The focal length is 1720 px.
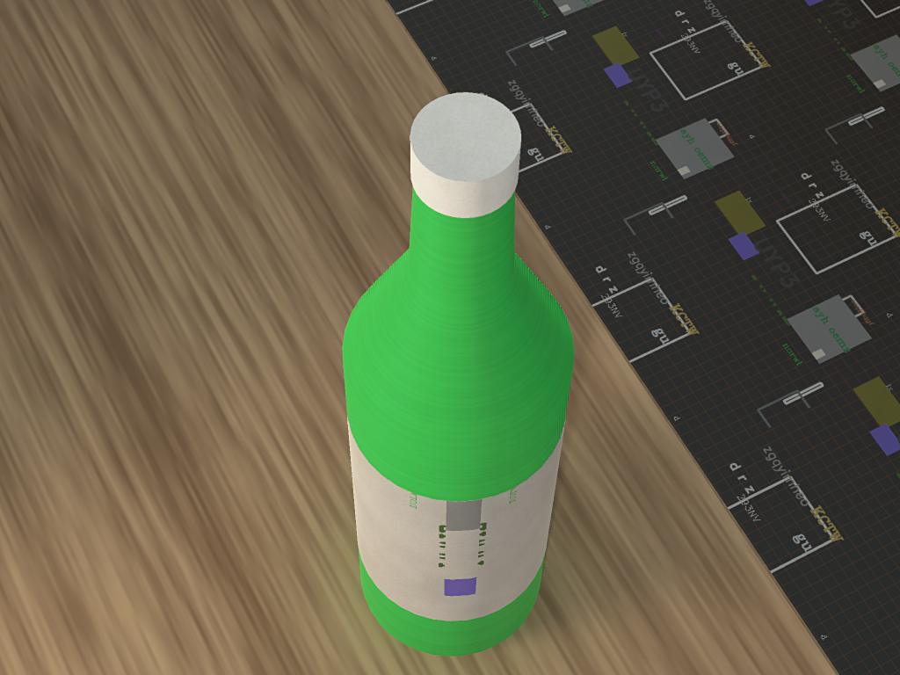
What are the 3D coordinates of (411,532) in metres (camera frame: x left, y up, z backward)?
(0.013, -0.068, -0.604)

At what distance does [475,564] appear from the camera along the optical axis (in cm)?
62.3

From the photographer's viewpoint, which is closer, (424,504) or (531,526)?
(424,504)

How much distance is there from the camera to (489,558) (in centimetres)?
62.2

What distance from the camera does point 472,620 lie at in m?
0.672

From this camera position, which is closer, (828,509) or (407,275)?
(407,275)

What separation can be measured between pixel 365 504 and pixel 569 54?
131.3 cm

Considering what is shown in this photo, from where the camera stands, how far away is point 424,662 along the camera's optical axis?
0.703 m

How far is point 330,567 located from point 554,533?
9.6cm

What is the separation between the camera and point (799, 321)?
1702 mm

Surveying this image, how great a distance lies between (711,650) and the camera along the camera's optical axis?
0.707m

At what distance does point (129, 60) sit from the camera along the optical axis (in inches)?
33.84

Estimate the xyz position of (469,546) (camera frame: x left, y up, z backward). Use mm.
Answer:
(-7, -74, -608)

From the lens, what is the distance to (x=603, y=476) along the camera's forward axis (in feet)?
2.449

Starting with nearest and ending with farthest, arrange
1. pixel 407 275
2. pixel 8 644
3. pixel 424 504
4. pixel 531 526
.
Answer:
pixel 407 275
pixel 424 504
pixel 531 526
pixel 8 644

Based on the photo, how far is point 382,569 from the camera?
653 mm

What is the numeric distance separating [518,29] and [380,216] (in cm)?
111.4

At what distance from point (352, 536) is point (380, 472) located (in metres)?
0.158

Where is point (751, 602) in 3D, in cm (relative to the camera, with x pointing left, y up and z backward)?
(-12.6, -11.1, -71.8)

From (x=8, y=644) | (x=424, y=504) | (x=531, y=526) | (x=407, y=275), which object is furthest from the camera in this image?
(x=8, y=644)

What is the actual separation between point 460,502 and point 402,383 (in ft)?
0.200

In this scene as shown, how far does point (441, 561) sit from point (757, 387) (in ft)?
3.567
